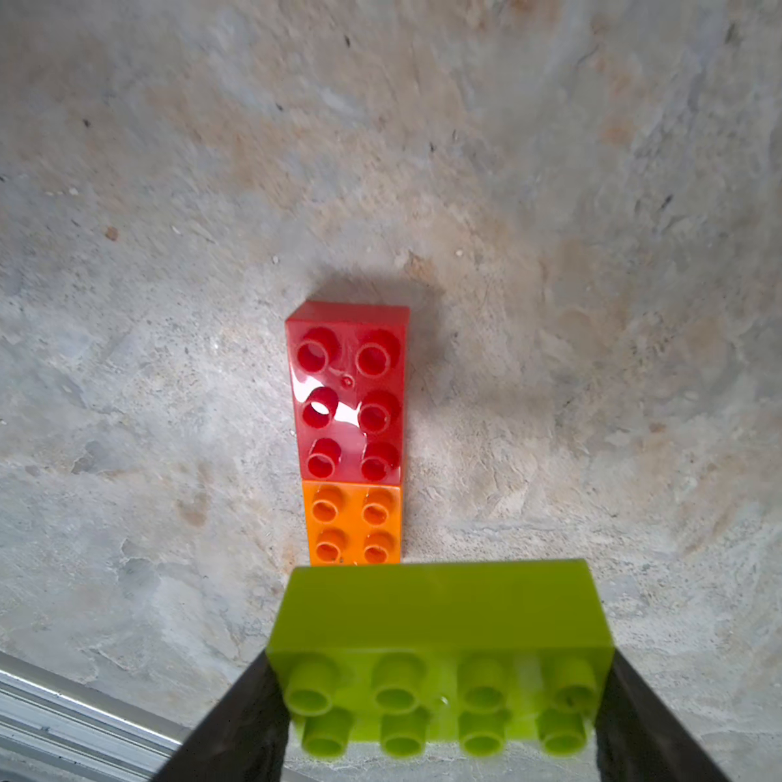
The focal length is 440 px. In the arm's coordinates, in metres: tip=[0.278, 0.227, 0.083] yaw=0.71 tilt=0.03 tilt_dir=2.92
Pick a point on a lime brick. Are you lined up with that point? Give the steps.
Lime brick: at (466, 653)
Spot straight below the gripper: (434, 664)
Gap right in the picture ≈ 0.006 m
Gap up in the picture ≈ 0.017 m
Picture right, in the arm's axes = (cos(yaw), sin(yaw)) = (cos(0.71), sin(0.71)) = (0.758, 0.652)
Picture up, in the arm's axes = (-sin(yaw), cos(yaw)) = (-0.652, 0.758)
Move = gap right × picture right + gap up × picture up = 0.006 × (0.758, 0.652) + 0.017 × (-0.652, 0.758) = (-0.007, 0.017) m
New position = tip + move = (0.278, 0.227) + (-0.007, 0.017) = (0.271, 0.244) m
Length of the move = √((-0.007)² + 0.017²) = 0.018 m
Lined up (within 0.02 m)? 0.018 < 0.02, so yes
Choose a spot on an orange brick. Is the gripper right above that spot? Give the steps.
Orange brick: at (353, 514)
Spot straight below the gripper: (434, 664)
Gap right in the picture ≈ -0.027 m
Gap up in the picture ≈ -0.003 m
Picture right, in the arm's axes = (cos(yaw), sin(yaw)) = (cos(0.71), sin(0.71)) = (0.758, 0.652)
Picture up, in the arm's axes = (-sin(yaw), cos(yaw)) = (-0.652, 0.758)
Move = gap right × picture right + gap up × picture up = -0.027 × (0.758, 0.652) + (-0.003) × (-0.652, 0.758) = (-0.019, -0.020) m
New position = tip + move = (0.278, 0.227) + (-0.019, -0.020) = (0.259, 0.207) m
Length of the move = √((-0.019)² + (-0.020)²) = 0.028 m
Lined up (within 0.02 m)? 0.028 ≥ 0.02, so no
